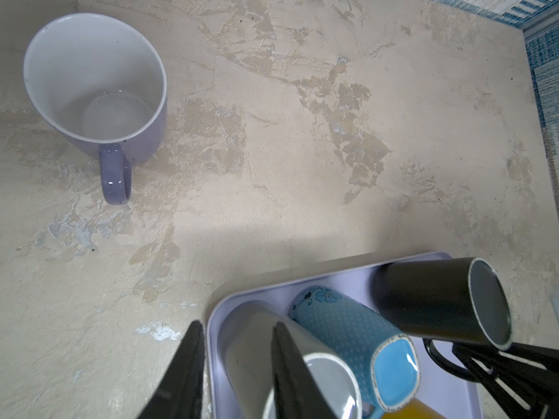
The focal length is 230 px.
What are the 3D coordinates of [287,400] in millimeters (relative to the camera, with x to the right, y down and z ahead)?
(1, 49, 67)

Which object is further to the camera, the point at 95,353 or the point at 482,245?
the point at 482,245

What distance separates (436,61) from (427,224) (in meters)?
0.28

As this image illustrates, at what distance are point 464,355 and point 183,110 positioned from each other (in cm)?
39.4

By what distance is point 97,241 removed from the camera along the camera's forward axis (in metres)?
0.20

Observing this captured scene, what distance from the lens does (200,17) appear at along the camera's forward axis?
0.27 metres

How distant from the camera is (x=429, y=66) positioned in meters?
0.45

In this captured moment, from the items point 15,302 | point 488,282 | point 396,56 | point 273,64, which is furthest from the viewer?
point 396,56

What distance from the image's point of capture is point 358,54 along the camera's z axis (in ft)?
1.22

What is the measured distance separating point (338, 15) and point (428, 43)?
0.19m

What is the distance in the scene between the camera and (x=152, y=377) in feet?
0.70

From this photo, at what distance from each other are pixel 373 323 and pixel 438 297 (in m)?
0.09

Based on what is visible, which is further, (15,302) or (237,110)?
(237,110)

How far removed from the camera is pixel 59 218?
0.621ft

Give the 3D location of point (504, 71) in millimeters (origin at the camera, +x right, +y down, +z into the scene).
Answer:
(453, -266, 548)

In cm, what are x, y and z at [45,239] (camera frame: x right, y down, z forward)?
(-21.0, 2.5, 18.4)

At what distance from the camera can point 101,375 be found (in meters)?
0.20

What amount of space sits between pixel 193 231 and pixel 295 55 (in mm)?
259

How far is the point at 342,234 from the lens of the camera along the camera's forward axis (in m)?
0.33

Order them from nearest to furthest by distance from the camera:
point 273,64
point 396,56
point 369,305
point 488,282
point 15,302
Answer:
point 15,302
point 488,282
point 273,64
point 369,305
point 396,56

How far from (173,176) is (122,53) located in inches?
4.30

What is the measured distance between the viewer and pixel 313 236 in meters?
0.31

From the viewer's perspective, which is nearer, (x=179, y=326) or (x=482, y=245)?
(x=179, y=326)
